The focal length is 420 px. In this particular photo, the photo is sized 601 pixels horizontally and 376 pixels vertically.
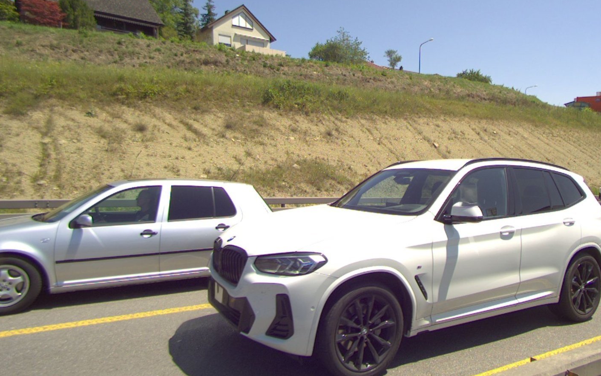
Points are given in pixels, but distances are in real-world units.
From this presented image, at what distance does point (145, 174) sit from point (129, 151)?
1246mm

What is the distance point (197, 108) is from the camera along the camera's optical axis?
1786cm

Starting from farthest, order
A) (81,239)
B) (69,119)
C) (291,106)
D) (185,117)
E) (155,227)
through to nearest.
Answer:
(291,106) > (185,117) > (69,119) > (155,227) > (81,239)

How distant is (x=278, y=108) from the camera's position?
2001 cm

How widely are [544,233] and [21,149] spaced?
548 inches

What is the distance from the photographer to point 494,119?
29.3 m

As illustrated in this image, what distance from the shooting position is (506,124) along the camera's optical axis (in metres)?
29.0

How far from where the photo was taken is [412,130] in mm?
22963

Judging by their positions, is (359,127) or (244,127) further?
(359,127)

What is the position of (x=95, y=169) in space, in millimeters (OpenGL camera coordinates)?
(-6089, 535, -13056)

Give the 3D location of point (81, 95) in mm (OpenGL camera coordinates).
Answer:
(-8023, 3292, -16135)

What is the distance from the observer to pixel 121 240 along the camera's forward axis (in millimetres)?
5058

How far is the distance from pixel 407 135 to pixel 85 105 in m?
15.0

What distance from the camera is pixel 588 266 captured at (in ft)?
14.3

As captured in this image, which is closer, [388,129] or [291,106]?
[291,106]

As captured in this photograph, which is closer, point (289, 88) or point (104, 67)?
point (104, 67)

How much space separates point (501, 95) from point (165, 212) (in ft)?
155

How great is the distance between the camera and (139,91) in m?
17.3

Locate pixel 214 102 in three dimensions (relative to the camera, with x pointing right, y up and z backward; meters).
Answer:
(-3.73, 3.62, -18.78)

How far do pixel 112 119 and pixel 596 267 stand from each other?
49.8 ft

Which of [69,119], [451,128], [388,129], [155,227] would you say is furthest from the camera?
[451,128]

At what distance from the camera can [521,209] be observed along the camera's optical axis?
371cm

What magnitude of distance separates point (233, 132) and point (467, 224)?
14248 mm
